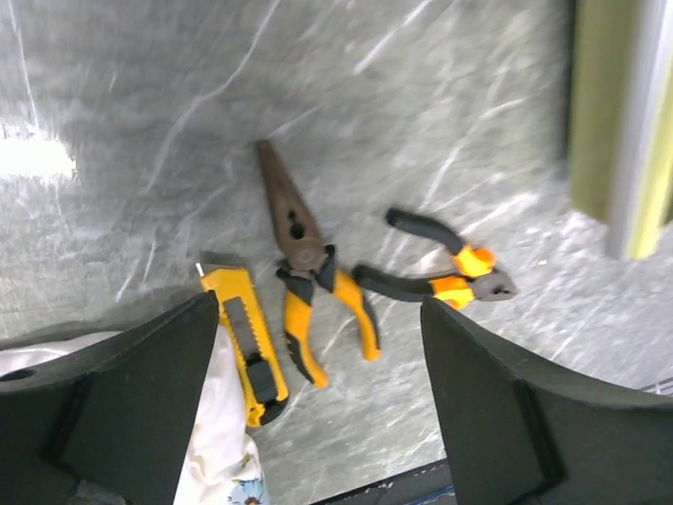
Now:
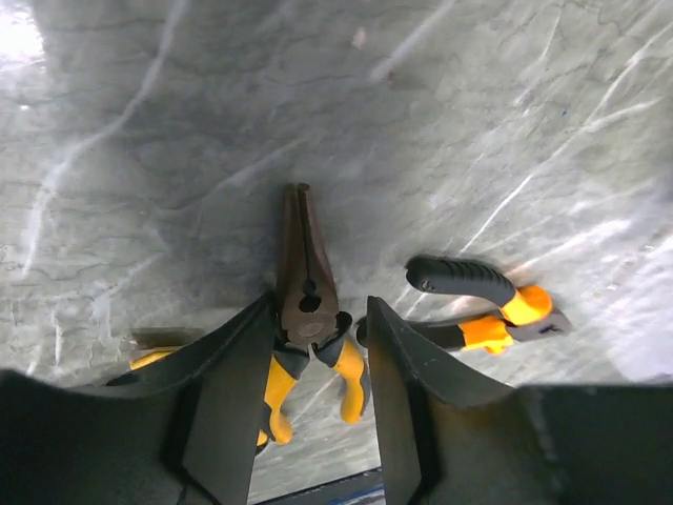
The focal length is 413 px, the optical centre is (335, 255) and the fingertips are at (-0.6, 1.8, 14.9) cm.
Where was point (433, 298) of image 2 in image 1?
[408, 252]
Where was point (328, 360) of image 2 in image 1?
[327, 284]
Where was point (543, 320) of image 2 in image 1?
[492, 276]
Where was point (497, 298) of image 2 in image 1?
[452, 246]
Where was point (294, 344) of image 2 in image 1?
[298, 271]
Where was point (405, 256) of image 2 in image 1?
[384, 206]
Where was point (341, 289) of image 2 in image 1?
[342, 233]
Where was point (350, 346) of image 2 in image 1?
[344, 274]
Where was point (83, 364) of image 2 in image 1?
[161, 284]
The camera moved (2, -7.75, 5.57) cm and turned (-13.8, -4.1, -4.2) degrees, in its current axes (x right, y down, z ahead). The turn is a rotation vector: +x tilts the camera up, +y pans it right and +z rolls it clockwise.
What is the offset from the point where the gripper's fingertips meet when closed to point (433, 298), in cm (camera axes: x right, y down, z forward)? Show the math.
Match in image 1: (408, 252)
Lens distortion: small
Without the rotation = (408, 252) rotated by (13.8, 4.1, 4.2) degrees = (446, 156)
Disparity in y = 156 - 298 = -142 px
Pixels from centre = 156 - 255 = -99 px
Depth = (focal length * move down - pixels from centre * move ahead) / disparity = (413 * (-7.75) - (-99) * 5.57) / (-142) = (-3200.75 - (-551.43)) / (-142) = -2649.32 / (-142) = 18.7 cm
Right of the camera = (x - centre x) * depth / focal length = (433 - 335) * 18.7 / 413 = 4.4 cm
Down from the camera = (y - centre y) * depth / focal length = (298 - 255) * 18.7 / 413 = 1.9 cm
From the fingertips = (right, down, depth) - fingertips = (4.4, 1.9, 18.7) - (-0.6, 1.8, 14.9) = (5.0, 0.1, 3.8) cm
Would closing now pinch that exact spot? no
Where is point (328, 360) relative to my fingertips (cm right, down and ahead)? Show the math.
Match in image 1: (327, 284)
Lens distortion: small
Without the rotation = (327, 284) rotated by (13.8, 4.1, 4.2) degrees = (358, 184)
Disparity in y = 184 - 360 = -176 px
Pixels from centre = 184 - 255 = -71 px
Depth = (focal length * move down - pixels from centre * move ahead) / disparity = (413 * (-7.75) - (-71) * 5.57) / (-176) = (-3200.75 - (-395.47)) / (-176) = -2805.28 / (-176) = 15.9 cm
Right of the camera = (x - centre x) * depth / focal length = (328 - 335) * 15.9 / 413 = -0.3 cm
Down from the camera = (y - centre y) * depth / focal length = (360 - 255) * 15.9 / 413 = 4.0 cm
From the fingertips = (right, down, depth) - fingertips = (-0.3, 4.0, 15.9) - (-0.6, 1.8, 14.9) = (0.3, 2.2, 1.0) cm
Would closing now pinch that exact spot? no
